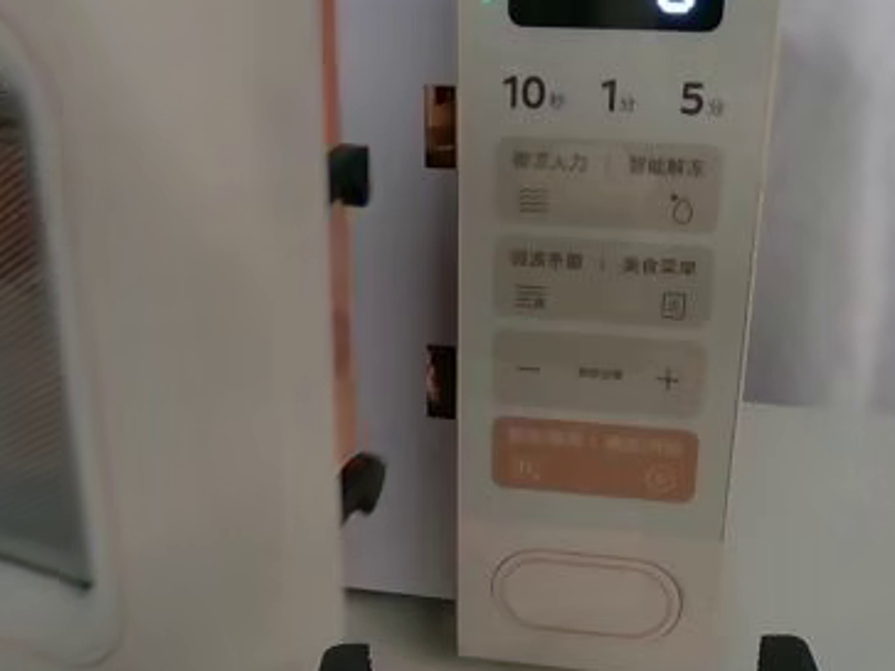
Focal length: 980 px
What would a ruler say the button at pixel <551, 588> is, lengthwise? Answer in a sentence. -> I'd put the button at pixel <551, 588> at 5.7 centimetres.
